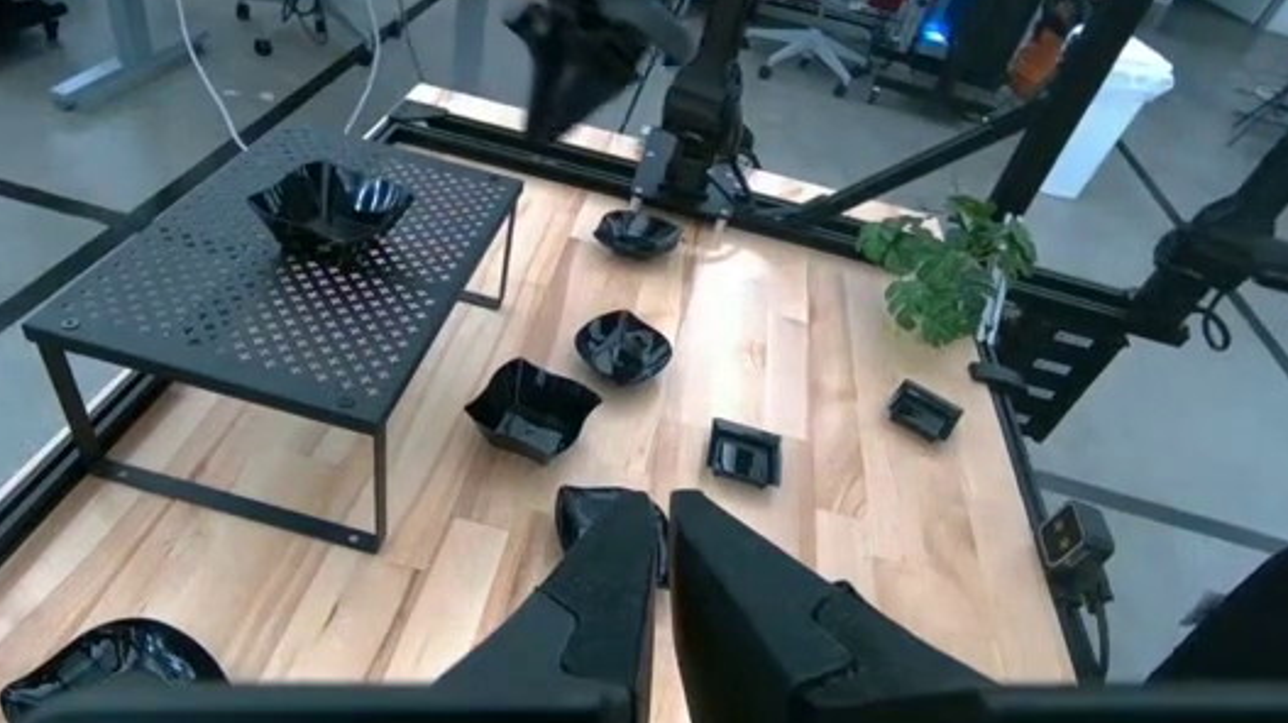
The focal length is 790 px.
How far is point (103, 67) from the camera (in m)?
2.545
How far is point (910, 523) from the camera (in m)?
0.655
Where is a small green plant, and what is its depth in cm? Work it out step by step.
Location: (954, 269)
Opposite edges: (885, 291), (1035, 245)
Size in the image = √((1035 − 885)² + (291 − 245)²) = 157 px
Actual size ≈ 16.6 cm
Distance from the camera = focal length × actual size ÷ size in the image = 790 × 16.6 ÷ 157 = 83.5 cm
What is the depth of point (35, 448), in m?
1.534
